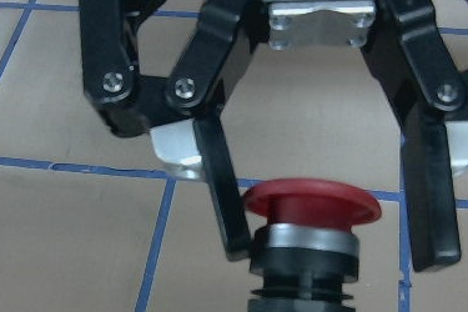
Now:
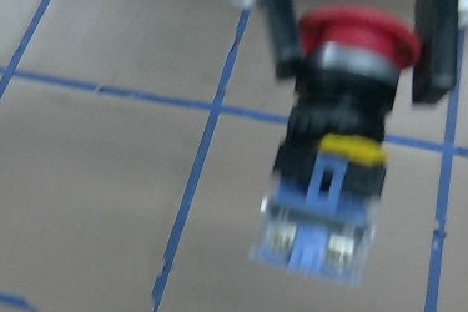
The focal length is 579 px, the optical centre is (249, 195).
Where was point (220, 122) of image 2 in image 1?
[177, 190]
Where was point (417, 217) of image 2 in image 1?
[382, 270]
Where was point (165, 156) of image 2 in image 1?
[124, 229]
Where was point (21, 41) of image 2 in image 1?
out of view
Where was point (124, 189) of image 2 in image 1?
[83, 266]
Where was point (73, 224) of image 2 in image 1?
[32, 308]
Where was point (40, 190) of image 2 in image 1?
out of view
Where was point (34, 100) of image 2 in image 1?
out of view
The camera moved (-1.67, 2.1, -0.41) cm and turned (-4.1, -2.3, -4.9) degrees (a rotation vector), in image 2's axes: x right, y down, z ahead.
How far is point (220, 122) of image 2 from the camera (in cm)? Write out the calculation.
In image 1: (177, 190)
Lens distortion: small
With the camera's turn undone = (177, 190) rotated by (4.1, 2.3, 4.9) degrees = (203, 143)
Shift in y = 143 - 122 = 21 px
Pixels from centre = 143 - 195 = -52 px
Depth = (focal length * move down - pixels from centre * move ahead) / shift = (579 * 2.1 - (-52) * (-0.41)) / 21 = (1215.9 - 21.32) / 21 = 1194.58 / 21 = 56.9 cm
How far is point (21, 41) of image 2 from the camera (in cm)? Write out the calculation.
In image 1: out of view, so can't triangulate
Depth ~ 62.5 cm
